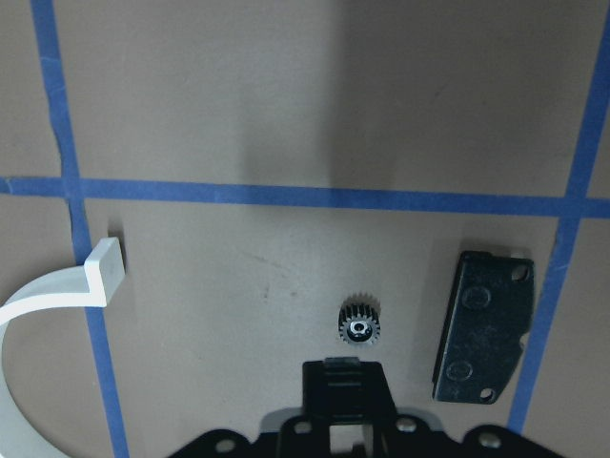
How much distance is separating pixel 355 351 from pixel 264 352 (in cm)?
5.1

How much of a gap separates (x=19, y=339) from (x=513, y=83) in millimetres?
291

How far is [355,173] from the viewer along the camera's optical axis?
0.686ft

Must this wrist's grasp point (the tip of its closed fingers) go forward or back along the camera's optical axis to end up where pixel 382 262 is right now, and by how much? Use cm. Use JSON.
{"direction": "forward", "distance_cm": 6.6}

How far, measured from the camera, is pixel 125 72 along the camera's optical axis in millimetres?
196

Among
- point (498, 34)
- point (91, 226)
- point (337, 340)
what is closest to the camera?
point (498, 34)

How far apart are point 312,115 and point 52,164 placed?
12.7cm

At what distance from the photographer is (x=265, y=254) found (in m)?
0.227

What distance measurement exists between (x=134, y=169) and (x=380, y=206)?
0.120 m

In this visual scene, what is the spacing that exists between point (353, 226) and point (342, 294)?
1.53 inches

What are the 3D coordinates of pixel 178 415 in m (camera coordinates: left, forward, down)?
(0.079, 0.270, 0.113)

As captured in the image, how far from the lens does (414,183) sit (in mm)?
210

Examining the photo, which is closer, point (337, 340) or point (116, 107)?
point (116, 107)

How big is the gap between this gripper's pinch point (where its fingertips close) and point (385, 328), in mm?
86

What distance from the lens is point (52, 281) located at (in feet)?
0.739

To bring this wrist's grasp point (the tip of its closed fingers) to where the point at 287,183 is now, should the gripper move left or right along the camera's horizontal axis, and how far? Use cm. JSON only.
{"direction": "left", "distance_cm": 2.2}

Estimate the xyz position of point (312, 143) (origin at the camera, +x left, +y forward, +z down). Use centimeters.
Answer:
(-0.2, 20.5, -4.0)

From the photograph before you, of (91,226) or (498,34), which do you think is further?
(91,226)

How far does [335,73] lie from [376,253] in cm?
8.9

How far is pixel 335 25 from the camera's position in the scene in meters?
0.186

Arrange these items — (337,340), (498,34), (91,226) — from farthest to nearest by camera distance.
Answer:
(337,340)
(91,226)
(498,34)

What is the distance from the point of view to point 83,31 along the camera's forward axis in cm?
19.0

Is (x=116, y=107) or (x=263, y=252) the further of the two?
(x=263, y=252)

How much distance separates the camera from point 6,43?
0.193 metres

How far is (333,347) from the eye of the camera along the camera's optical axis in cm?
24.7

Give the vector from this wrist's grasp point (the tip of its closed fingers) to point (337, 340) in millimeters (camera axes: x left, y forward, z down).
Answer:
(-4, 85, 3)

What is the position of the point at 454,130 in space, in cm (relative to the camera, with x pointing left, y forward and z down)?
(-6.6, 20.0, -4.5)
